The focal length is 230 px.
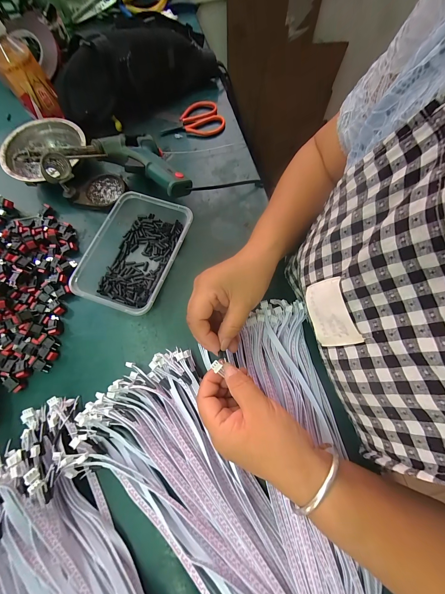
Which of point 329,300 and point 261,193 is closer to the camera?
point 329,300

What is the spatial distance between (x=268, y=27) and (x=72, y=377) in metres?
0.93

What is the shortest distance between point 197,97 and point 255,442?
540 millimetres

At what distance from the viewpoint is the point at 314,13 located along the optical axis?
1.702 feet

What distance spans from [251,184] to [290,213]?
12.8 centimetres

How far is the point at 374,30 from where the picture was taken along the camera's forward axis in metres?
0.61

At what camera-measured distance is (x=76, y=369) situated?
293mm

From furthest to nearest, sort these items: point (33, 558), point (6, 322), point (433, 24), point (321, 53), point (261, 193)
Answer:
1. point (321, 53)
2. point (261, 193)
3. point (6, 322)
4. point (33, 558)
5. point (433, 24)

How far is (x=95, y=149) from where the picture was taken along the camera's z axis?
0.33 meters

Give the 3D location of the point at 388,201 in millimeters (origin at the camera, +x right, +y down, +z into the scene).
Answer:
(122, -70, 169)

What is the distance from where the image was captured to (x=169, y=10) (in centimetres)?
41.6

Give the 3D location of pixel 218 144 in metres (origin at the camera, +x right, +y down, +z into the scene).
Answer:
(-0.006, -0.266, 0.399)

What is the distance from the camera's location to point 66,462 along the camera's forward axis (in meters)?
0.23

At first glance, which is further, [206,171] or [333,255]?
[206,171]

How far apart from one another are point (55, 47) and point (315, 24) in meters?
0.57

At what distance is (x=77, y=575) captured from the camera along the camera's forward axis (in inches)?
8.58

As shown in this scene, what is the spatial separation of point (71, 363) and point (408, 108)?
410 mm

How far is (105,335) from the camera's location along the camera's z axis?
0.31 metres

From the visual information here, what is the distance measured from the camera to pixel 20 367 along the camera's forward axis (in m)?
0.28

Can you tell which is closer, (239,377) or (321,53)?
(239,377)

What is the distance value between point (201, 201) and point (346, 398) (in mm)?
327

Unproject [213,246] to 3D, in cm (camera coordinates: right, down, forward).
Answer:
(-1.4, -7.7, 35.1)

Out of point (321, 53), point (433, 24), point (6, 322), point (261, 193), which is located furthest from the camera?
point (321, 53)
